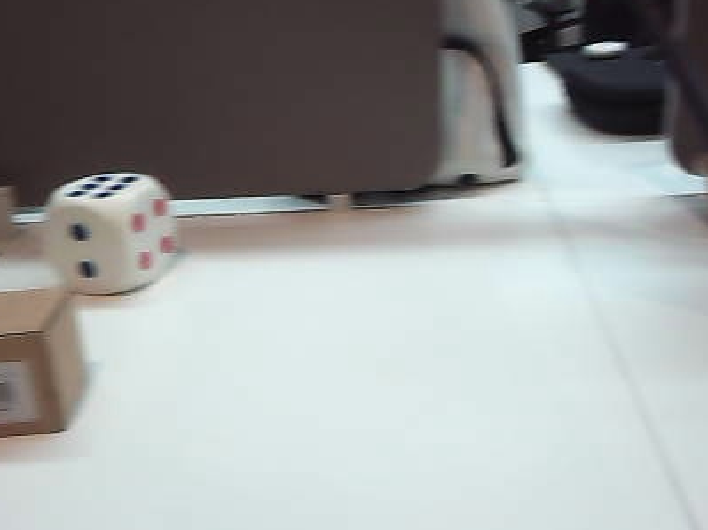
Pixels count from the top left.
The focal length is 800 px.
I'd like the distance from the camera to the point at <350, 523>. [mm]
388
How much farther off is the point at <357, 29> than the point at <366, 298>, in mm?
101
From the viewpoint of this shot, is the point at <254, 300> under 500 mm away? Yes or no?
no
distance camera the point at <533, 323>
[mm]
563
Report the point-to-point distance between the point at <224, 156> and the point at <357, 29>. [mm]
175
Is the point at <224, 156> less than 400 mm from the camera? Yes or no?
no
